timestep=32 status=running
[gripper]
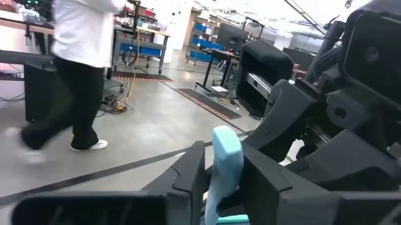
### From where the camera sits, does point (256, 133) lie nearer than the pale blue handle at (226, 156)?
No.

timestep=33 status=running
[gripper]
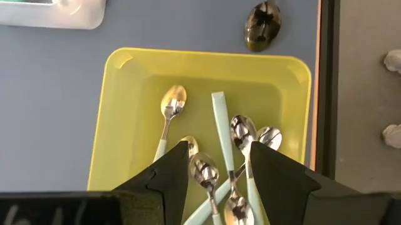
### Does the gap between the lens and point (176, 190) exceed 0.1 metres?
No.

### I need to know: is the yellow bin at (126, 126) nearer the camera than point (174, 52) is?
No.

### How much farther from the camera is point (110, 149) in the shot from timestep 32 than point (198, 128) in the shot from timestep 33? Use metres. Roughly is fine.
1.7 metres.

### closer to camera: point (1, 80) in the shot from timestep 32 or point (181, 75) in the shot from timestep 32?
Point (1, 80) in the shot from timestep 32.

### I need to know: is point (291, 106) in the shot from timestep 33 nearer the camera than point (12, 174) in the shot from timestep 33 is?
Yes.

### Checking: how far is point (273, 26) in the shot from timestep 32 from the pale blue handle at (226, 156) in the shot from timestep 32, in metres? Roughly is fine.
6.1 metres.

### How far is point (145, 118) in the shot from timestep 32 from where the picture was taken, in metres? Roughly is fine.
2.7 metres.

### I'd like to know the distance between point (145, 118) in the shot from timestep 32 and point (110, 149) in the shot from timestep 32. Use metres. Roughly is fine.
0.8 metres.

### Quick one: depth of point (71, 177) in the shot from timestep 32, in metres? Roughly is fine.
1.5 metres.

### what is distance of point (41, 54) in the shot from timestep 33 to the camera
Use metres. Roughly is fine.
0.3 metres.

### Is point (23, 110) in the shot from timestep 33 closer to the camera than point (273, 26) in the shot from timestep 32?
Yes.

